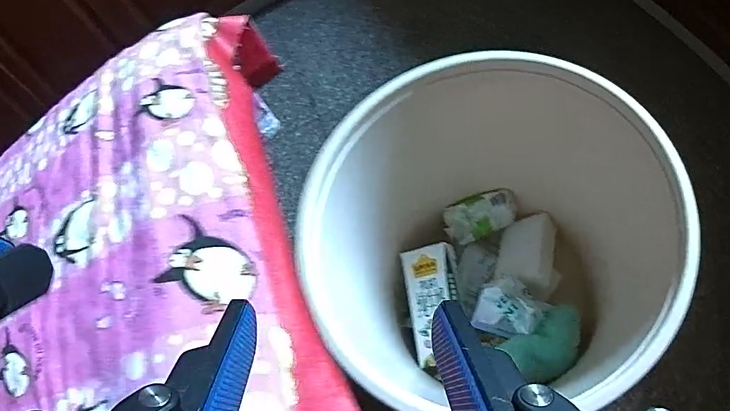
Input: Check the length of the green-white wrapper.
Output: 8.7 cm
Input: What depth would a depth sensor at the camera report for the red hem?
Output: 20.4 cm
